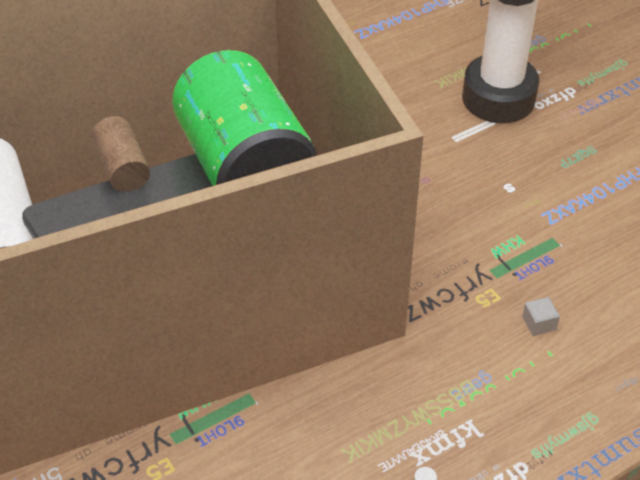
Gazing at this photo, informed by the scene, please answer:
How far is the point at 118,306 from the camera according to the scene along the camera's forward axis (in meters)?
0.74

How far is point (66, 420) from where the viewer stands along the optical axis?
80.7 cm

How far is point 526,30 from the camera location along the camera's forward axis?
100.2cm

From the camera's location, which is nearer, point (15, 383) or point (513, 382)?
point (15, 383)

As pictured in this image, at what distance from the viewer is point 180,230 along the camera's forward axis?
711 mm

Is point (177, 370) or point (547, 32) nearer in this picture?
point (177, 370)

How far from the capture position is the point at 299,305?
0.82 metres

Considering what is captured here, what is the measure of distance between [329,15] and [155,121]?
0.23 metres

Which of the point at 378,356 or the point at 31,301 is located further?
the point at 378,356

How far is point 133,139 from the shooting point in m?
0.81

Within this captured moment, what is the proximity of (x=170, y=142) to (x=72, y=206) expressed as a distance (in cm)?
22.7

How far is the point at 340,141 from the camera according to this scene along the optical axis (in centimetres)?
88.2

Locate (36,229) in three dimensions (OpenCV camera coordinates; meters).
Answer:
(-0.193, -0.007, 0.768)

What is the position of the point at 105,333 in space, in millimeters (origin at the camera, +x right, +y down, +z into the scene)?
(-143, 62, 755)

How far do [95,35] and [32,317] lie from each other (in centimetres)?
27.4

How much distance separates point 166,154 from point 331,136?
18.4 centimetres

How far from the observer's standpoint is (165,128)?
0.99m
